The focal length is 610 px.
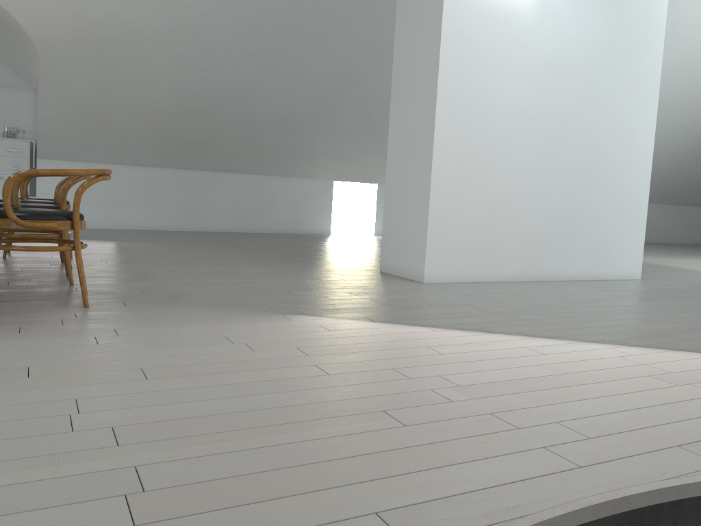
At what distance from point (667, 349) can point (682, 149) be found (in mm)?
10524

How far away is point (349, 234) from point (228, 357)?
21254mm

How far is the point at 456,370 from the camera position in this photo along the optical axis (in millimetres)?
2408

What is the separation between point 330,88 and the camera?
8160 mm

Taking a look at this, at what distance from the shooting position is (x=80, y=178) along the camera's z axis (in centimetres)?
381

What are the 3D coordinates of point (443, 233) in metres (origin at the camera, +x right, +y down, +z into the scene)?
(0.76, -0.09, 4.94)

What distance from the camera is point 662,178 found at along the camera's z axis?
12.9 metres

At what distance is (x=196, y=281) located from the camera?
4.26 meters

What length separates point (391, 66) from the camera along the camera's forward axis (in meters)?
8.05

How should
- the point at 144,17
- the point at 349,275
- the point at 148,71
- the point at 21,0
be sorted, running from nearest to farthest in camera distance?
the point at 349,275 → the point at 21,0 → the point at 144,17 → the point at 148,71

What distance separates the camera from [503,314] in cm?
372

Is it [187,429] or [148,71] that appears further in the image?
[148,71]

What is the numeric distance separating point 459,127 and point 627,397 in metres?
3.12

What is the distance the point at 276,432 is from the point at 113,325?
1451 mm

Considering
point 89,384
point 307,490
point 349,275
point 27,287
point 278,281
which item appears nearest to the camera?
point 307,490

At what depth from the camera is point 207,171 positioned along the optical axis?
29.8ft

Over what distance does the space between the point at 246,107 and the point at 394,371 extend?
640 cm

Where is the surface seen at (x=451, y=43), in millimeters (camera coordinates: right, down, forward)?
(798, -1591, 4798)

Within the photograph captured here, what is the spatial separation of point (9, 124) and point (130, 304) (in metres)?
6.56

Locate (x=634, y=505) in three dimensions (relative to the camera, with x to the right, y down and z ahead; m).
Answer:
(0.68, 0.62, 1.44)

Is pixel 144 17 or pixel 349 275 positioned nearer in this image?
pixel 349 275

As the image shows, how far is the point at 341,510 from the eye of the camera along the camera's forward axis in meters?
1.28

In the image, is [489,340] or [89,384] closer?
[89,384]
